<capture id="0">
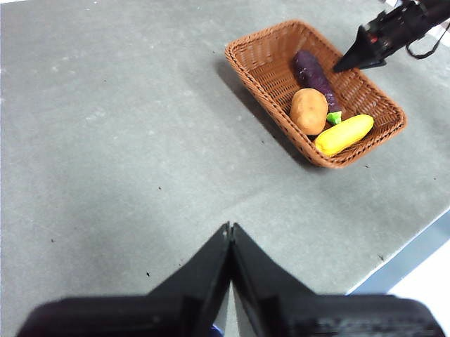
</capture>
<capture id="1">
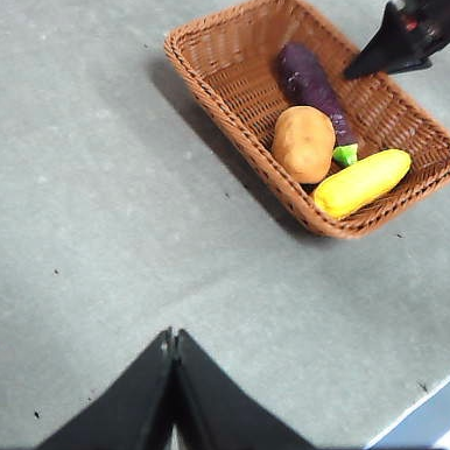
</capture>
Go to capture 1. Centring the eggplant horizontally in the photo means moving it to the left.
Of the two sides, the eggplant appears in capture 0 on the right.
